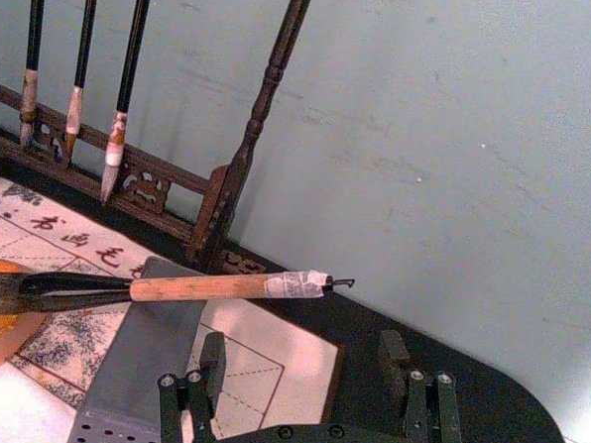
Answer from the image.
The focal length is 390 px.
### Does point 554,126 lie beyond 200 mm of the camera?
Yes

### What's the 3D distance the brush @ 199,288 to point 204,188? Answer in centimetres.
Roughly 12 cm

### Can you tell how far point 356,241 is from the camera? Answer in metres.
Roughly 0.43 m

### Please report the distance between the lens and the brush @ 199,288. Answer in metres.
Roughly 0.22 m

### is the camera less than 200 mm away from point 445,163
No

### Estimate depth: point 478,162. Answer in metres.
Roughly 0.37 m

